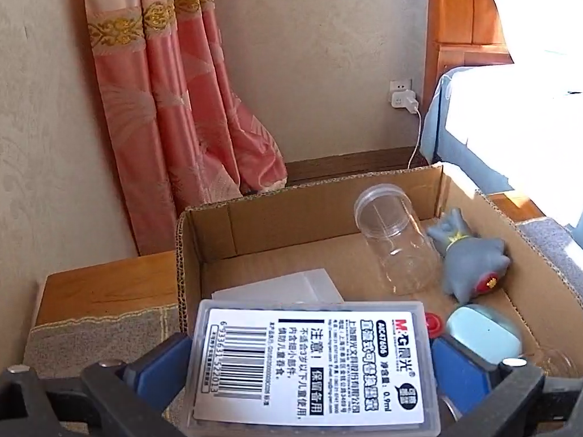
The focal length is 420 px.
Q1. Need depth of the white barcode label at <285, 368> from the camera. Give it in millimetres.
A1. Approximately 132 mm.

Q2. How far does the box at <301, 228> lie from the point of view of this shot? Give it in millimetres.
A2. Approximately 381 mm.

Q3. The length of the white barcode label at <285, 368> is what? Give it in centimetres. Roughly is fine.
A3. Approximately 7 cm.

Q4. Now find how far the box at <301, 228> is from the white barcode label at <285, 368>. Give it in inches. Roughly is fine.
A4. Approximately 10 in.

